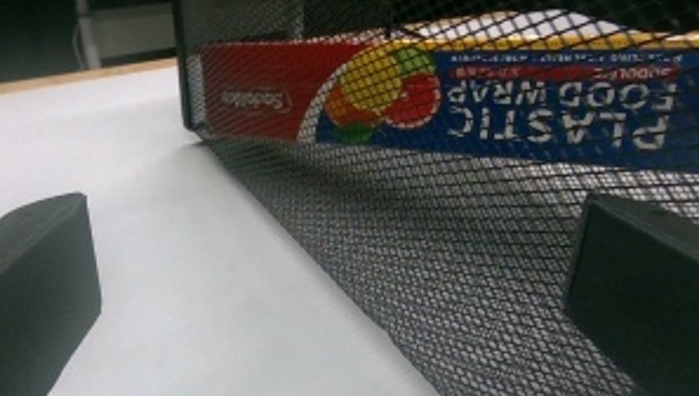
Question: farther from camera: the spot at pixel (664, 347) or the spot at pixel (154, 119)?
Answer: The spot at pixel (154, 119)

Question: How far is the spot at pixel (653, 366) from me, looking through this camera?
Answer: 7.9 cm

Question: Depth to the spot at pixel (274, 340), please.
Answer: 21.6 cm

